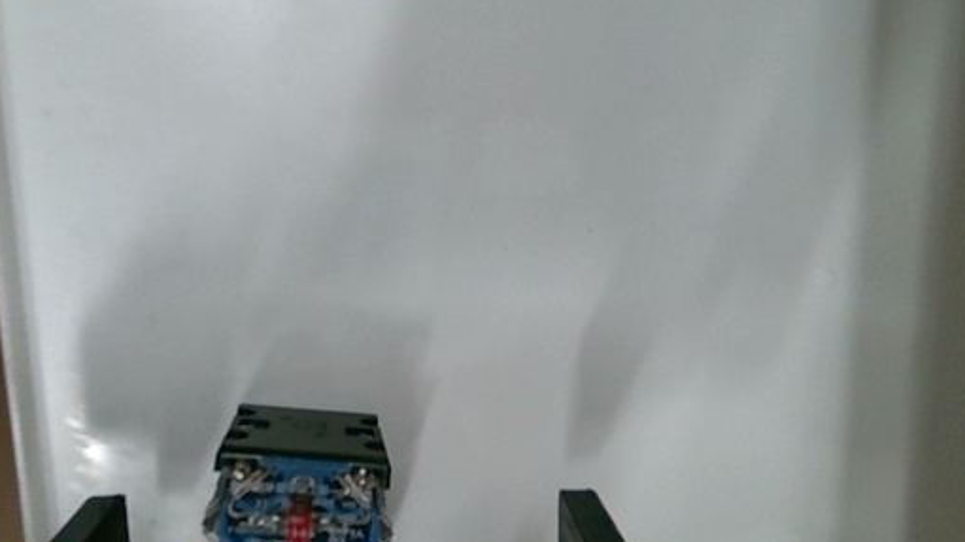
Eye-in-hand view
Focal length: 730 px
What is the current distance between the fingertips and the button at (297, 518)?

0.019 metres from the fingertips.

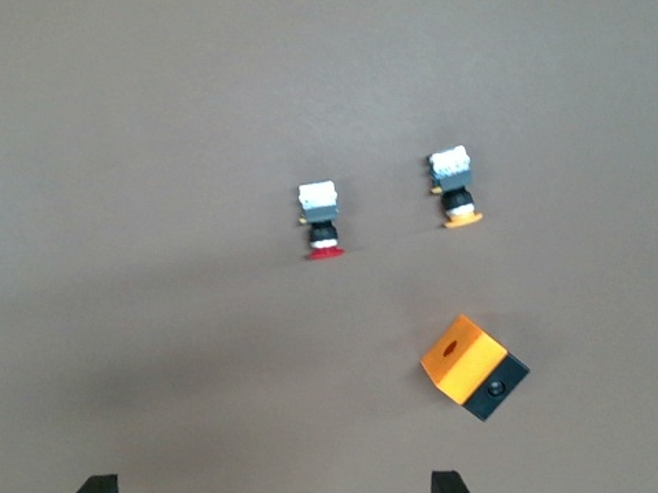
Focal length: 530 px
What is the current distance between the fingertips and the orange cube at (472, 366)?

0.394 metres from the fingertips.

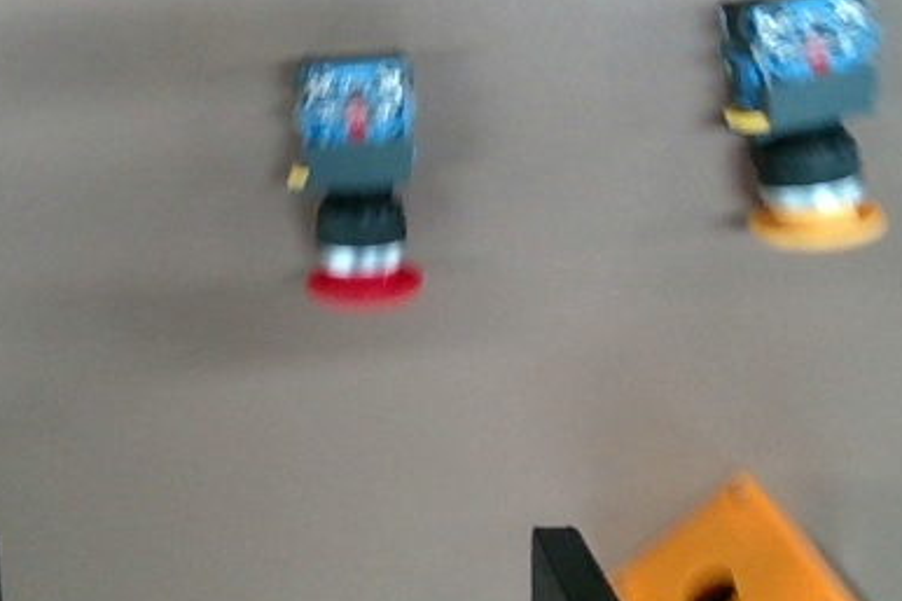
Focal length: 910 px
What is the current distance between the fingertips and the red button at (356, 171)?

0.137 metres from the fingertips.

